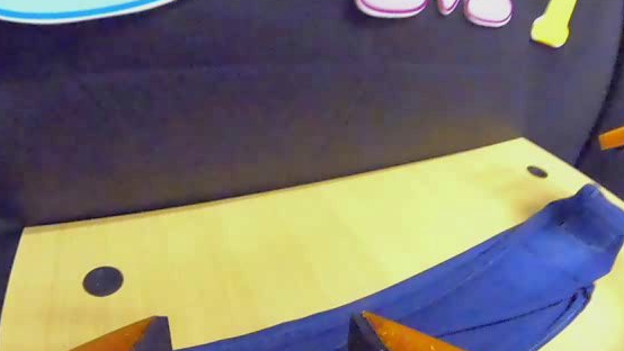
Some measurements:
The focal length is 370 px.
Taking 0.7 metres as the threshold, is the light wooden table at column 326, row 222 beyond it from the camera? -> no
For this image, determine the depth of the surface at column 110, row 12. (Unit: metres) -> About 0.247 metres from the camera.
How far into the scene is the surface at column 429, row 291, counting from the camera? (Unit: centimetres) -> The camera is 40.5 centimetres from the surface at column 429, row 291.
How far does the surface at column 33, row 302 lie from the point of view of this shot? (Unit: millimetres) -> Maybe 310 millimetres.
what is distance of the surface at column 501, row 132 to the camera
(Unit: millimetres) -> The surface at column 501, row 132 sits about 737 millimetres away.
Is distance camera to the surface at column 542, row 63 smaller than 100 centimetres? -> yes
